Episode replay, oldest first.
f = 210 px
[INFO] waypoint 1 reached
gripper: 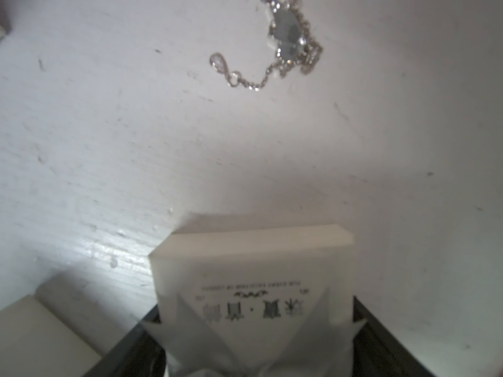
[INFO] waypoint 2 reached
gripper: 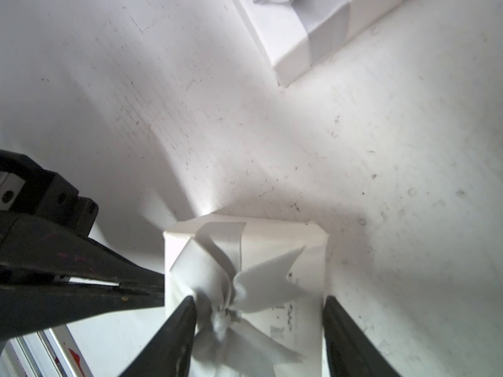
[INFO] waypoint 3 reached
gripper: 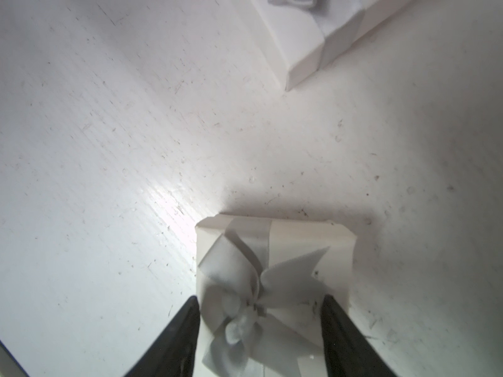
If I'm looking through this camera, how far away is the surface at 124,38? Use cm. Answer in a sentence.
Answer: By my estimate, the surface at 124,38 is 13.4 cm from the camera.
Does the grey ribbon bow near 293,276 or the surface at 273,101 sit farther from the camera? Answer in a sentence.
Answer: Given the grey ribbon bow near 293,276 and the surface at 273,101, the farther one from the lens is the surface at 273,101.
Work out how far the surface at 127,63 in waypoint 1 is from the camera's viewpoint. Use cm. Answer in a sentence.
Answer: Measured from the camera, the surface at 127,63 in waypoint 1 is 8.3 cm away.
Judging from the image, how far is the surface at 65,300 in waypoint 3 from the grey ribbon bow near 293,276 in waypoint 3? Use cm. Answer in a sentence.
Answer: As the crow flies, the surface at 65,300 in waypoint 3 to the grey ribbon bow near 293,276 in waypoint 3 is 16.4 cm.
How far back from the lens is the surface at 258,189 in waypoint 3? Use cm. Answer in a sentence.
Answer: The picture puts the surface at 258,189 in waypoint 3 at a depth of 13.0 cm.
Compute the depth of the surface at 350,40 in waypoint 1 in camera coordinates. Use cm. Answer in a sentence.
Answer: The surface at 350,40 in waypoint 1 sits 8.0 cm from the camera.
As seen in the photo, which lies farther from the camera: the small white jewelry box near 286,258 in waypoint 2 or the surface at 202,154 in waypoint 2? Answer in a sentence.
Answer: Out of the small white jewelry box near 286,258 in waypoint 2 and the surface at 202,154 in waypoint 2, the one further from the camera is the surface at 202,154 in waypoint 2.
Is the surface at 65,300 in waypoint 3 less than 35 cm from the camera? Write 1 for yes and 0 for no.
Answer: 1
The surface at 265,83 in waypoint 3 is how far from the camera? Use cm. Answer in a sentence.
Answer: From where the picture was taken, the surface at 265,83 in waypoint 3 is about 12.4 cm away.
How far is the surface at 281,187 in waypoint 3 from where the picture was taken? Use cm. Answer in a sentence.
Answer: The surface at 281,187 in waypoint 3 sits 12.8 cm from the camera.
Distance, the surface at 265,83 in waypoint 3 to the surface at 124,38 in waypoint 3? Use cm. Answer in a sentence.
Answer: The surface at 265,83 in waypoint 3 and the surface at 124,38 in waypoint 3 are 9.3 cm apart.
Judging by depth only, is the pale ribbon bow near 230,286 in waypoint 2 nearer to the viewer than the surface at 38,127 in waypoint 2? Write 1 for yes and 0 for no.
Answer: 1
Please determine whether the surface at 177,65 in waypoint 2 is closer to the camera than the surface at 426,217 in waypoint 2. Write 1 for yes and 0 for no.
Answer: 0
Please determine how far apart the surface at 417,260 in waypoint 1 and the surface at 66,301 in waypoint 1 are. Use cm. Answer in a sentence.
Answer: Going straight from the surface at 417,260 in waypoint 1 to the surface at 66,301 in waypoint 1 covers 16.0 cm.
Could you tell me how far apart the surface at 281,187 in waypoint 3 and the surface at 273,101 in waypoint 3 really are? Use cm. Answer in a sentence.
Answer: Measured point to point, the surface at 281,187 in waypoint 3 and the surface at 273,101 in waypoint 3 are 4.8 cm apart.
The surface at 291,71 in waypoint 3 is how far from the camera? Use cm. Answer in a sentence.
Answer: The camera sees the surface at 291,71 in waypoint 3 at a depth of 9.3 cm.
